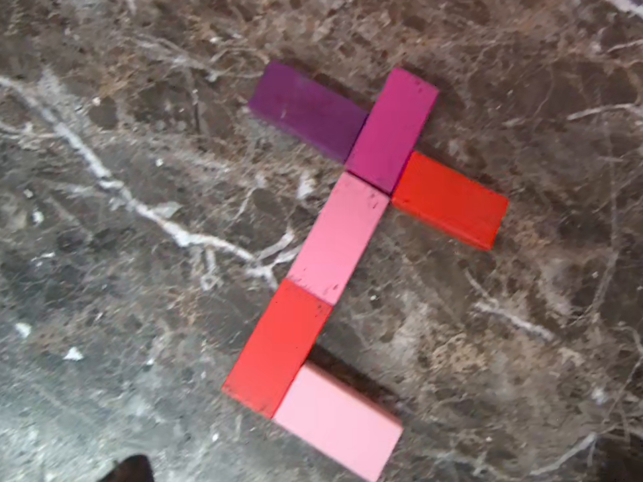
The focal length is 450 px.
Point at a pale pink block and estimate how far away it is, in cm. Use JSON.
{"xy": [328, 414], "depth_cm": 22.7}
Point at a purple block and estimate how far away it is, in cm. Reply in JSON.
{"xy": [293, 102], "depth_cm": 24.0}
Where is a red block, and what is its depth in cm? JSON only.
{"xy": [296, 314], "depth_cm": 23.0}
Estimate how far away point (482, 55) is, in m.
0.267
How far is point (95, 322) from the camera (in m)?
0.235
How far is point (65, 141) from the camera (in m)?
0.241
